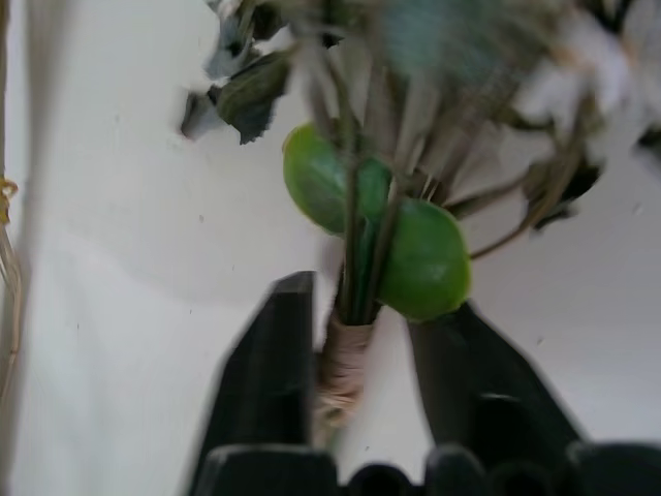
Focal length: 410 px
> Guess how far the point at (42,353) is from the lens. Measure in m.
roughly 0.137 metres
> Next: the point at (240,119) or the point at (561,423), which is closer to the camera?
the point at (561,423)
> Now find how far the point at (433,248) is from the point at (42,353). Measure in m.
roughly 0.136 metres
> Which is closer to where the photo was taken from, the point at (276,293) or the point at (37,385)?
the point at (276,293)
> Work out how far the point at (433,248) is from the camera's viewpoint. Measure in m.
roughly 0.073 metres
